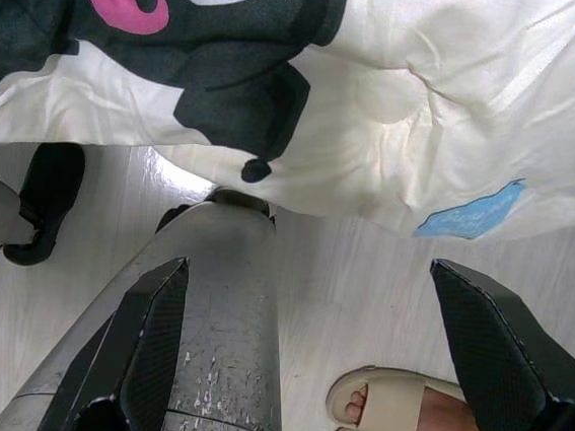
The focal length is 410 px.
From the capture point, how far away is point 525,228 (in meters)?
0.332

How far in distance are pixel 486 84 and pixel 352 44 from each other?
0.067 m

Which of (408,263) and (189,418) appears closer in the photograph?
(189,418)

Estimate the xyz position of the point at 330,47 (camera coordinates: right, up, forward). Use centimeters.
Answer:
(1.9, 7.6, 19.1)

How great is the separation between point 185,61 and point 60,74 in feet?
0.235

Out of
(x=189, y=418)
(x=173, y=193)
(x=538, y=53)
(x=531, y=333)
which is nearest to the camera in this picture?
(x=531, y=333)

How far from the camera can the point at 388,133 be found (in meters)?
0.242

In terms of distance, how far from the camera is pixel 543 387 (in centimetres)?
6.7

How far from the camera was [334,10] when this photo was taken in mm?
173

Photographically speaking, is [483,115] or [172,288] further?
[483,115]

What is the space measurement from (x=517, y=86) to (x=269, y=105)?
4.67 inches

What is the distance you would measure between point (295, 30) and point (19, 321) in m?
0.725

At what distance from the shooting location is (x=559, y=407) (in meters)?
0.066

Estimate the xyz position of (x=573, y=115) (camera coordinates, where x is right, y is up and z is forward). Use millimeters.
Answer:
(152, 53, 228)

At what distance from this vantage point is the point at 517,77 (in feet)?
0.644

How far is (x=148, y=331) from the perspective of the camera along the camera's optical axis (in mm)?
79

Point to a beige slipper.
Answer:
[400,425]

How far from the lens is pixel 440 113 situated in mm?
228
